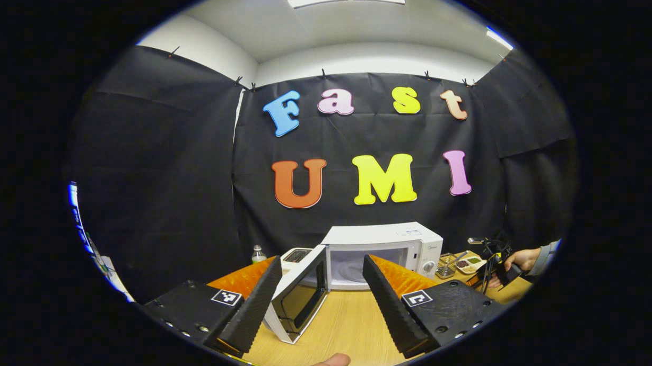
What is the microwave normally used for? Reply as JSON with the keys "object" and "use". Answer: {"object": "microwave", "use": "heating or cooking food"}
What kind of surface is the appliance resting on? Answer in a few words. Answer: A light wooden tabletop
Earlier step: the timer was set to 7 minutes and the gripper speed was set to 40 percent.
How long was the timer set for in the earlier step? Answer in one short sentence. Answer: The timer was set for 7 minutes.
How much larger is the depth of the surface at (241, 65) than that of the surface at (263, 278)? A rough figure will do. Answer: 46 inches
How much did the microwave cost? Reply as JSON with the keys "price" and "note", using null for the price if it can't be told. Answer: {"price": null, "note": "The photo doesn't show what the microwave cost, so I can't tell."}
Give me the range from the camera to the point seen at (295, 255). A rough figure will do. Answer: 23 inches
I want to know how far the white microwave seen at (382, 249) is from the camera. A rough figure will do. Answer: 20 inches
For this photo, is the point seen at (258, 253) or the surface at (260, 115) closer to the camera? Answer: the point seen at (258, 253)
